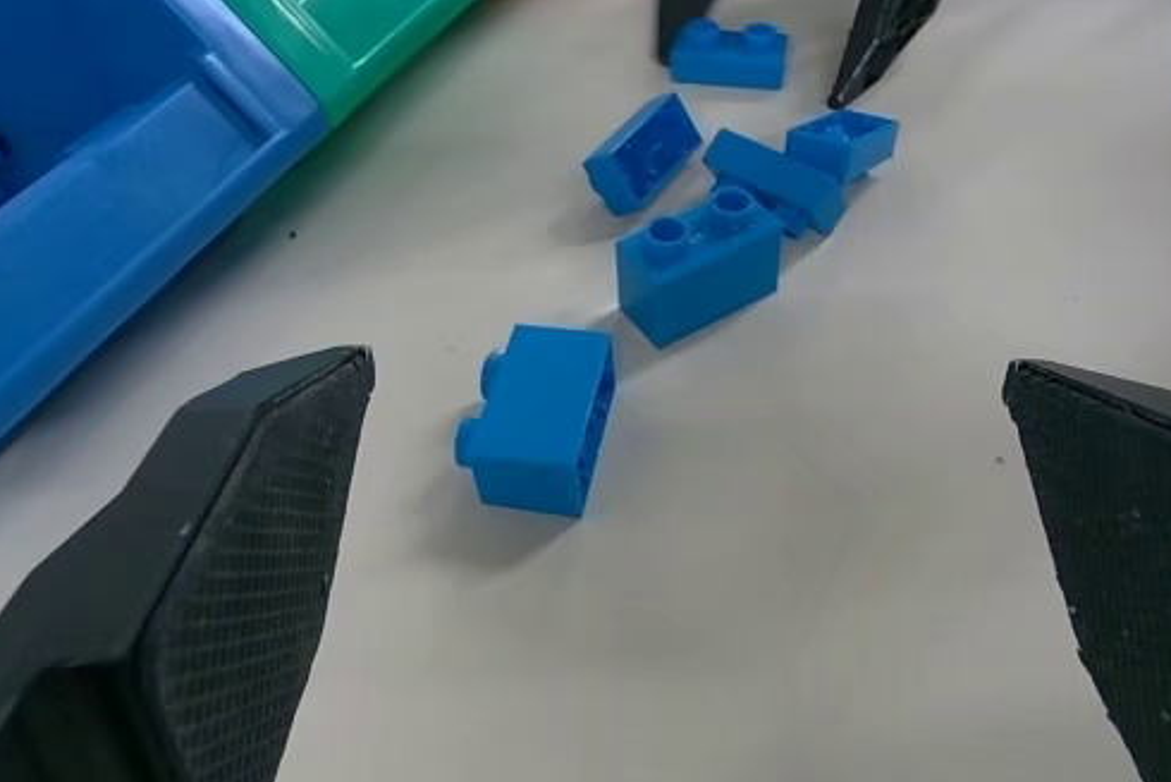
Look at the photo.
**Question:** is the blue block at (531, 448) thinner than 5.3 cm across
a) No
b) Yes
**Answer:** b

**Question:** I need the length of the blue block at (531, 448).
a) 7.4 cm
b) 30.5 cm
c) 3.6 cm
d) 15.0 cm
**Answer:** c

